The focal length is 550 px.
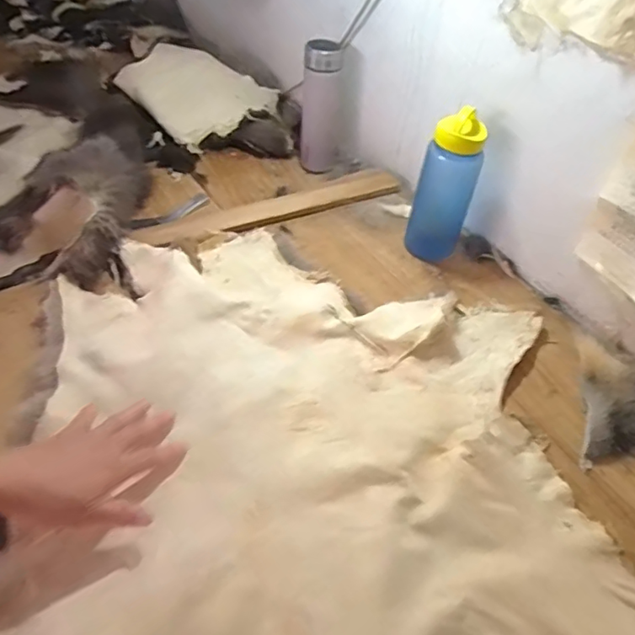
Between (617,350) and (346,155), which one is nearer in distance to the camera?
(617,350)

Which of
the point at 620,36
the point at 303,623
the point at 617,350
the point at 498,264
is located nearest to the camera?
the point at 303,623

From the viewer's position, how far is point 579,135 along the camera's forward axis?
648mm

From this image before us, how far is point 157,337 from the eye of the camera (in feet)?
2.163

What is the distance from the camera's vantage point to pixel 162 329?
66.4 cm

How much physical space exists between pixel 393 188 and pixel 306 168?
207 mm

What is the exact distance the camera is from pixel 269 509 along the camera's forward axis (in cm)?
55.6

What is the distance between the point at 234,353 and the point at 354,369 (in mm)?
145

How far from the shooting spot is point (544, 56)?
635 millimetres

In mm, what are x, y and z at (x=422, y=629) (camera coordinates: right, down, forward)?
(92, 270, 486)

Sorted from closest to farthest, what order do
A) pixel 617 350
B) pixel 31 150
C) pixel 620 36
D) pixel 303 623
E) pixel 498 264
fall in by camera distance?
pixel 303 623 < pixel 620 36 < pixel 617 350 < pixel 498 264 < pixel 31 150

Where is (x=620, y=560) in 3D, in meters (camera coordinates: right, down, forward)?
(0.298, 0.239, 0.535)

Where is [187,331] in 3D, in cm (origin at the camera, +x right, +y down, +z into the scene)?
(-15.3, 1.6, 66.5)

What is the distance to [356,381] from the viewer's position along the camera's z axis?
661 millimetres

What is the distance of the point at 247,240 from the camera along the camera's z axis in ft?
2.655

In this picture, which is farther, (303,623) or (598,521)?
(598,521)

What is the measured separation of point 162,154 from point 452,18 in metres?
0.572

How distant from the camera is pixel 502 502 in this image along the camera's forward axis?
0.566 meters

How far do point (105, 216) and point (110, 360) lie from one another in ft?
0.628

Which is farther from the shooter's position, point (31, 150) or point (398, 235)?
point (31, 150)

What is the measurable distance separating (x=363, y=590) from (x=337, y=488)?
0.325ft

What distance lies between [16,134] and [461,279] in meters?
0.812

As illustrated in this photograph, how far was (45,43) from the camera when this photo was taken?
51.02 inches
